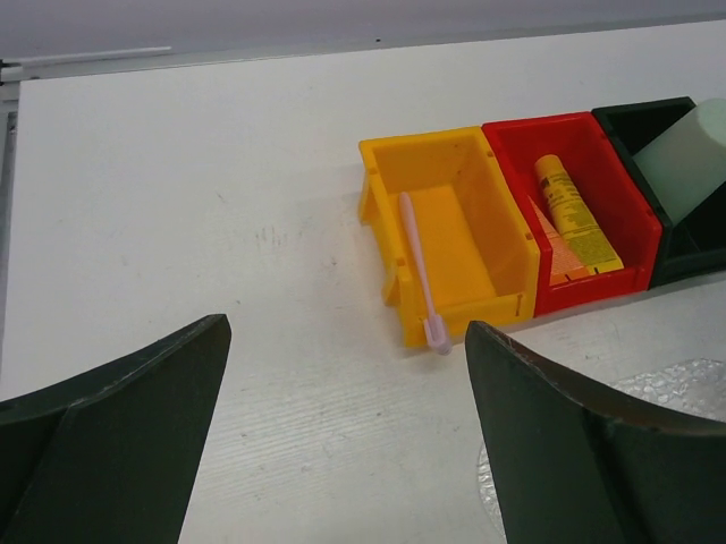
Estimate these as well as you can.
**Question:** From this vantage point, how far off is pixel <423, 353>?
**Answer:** From the look of it, pixel <423, 353> is 39.8 centimetres from the camera.

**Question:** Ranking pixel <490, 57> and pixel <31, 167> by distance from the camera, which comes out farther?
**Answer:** Of pixel <490, 57> and pixel <31, 167>, the camera is farther from pixel <490, 57>.

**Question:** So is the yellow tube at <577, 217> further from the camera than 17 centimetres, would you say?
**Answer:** yes

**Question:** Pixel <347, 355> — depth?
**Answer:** The distance from the camera to pixel <347, 355> comes out to 39.1 centimetres.

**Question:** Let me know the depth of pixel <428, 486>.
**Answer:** The distance between the lens and pixel <428, 486> is 35.2 centimetres.

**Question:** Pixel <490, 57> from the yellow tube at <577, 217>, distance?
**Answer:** Measured point to point, pixel <490, 57> and the yellow tube at <577, 217> are 27.5 centimetres apart.

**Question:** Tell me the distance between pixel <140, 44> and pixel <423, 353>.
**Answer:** The actual distance between pixel <140, 44> and pixel <423, 353> is close to 49.0 centimetres.

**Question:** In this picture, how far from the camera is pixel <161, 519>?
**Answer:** The camera depth at pixel <161, 519> is 10.3 centimetres.

